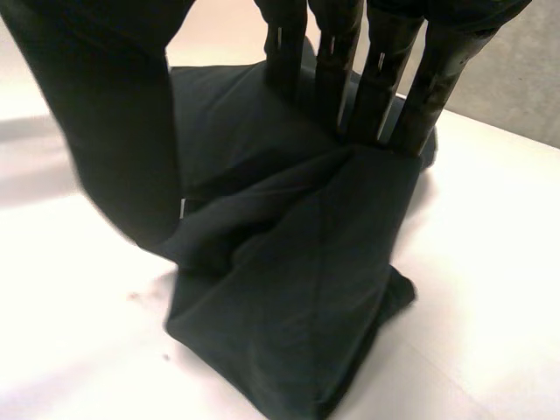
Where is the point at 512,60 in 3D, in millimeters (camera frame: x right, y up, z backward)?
(409, 255, -593)

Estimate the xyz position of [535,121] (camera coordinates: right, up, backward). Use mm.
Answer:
(449, 150, -594)

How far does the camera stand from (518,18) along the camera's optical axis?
1.869 ft

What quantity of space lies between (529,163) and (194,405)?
58.1 centimetres

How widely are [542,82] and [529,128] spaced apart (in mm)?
76

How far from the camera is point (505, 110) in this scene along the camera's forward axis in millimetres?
624

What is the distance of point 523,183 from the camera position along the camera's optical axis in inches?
19.54

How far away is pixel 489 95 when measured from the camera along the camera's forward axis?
638 millimetres

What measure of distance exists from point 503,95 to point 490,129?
0.214 feet

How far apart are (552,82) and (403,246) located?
1.368ft

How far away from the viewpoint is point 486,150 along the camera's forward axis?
56.2 centimetres

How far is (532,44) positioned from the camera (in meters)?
0.566

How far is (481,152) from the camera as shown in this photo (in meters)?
0.556

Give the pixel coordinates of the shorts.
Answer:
[297, 297]

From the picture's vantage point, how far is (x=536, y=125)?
1.948ft
